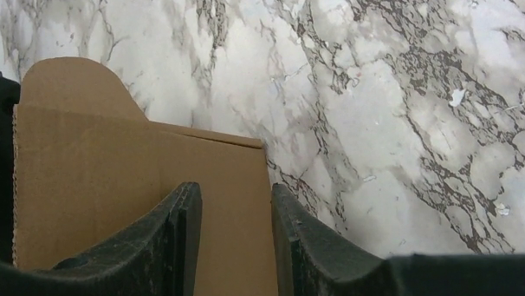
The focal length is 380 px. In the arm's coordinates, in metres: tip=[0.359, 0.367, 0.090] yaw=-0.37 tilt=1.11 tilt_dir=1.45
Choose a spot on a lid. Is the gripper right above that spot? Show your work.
Lid: at (139, 193)
Spot straight below the gripper: (297, 196)
Offset right in the picture ~ -0.025 m
Offset up in the picture ~ -0.001 m
Picture right, in the arm's axes = (cos(yaw), sin(yaw)) = (cos(-0.37), sin(-0.37)) = (0.932, -0.362)
Picture up, in the arm's axes = (-sin(yaw), cos(yaw)) = (0.362, 0.932)
Move = offset right * picture right + offset up * picture up = -0.025 * (0.932, -0.362) + (-0.001) * (0.362, 0.932) = (-0.024, 0.008) m
Goal = tip + move = (0.359, 0.367) + (-0.024, 0.008) = (0.335, 0.375) m
Distance to move = sqrt((-0.024)**2 + 0.008**2) = 0.025 m
Lined up (within 0.02 m)? 0.025 >= 0.02, so no
